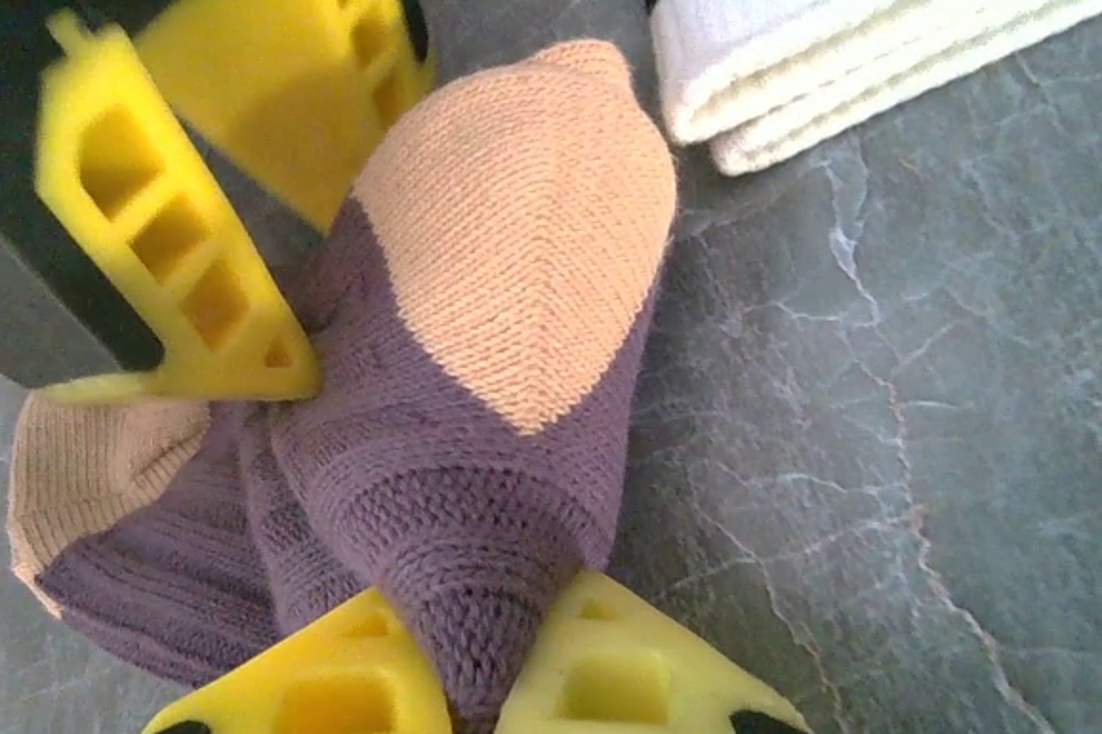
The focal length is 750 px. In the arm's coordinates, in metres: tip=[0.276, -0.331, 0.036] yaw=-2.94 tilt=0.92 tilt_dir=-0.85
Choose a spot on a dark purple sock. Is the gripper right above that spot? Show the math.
Dark purple sock: pixel (456, 462)
Going straight down, the gripper lands at: (582, 619)
Error right in the image ≈ 0.004 m
Error up in the image ≈ 0.019 m
Image right, in the arm's axes = (cos(yaw), sin(yaw)) = (cos(-2.94), sin(-2.94)) = (-0.980, -0.200)
Image up, in the arm's axes = (-sin(yaw), cos(yaw)) = (0.200, -0.980)
Move = error right * image right + error up * image up = 0.004 * (-0.980, -0.200) + 0.019 * (0.200, -0.980) = (0.000, -0.019) m
Target = tip + move = (0.276, -0.331) + (0.000, -0.019) = (0.276, -0.350) m
Length of the move = sqrt(0.000^2 + (-0.019)^2) = 0.019 m
Lined up (within 0.02 m)? 0.019 < 0.02, so yes
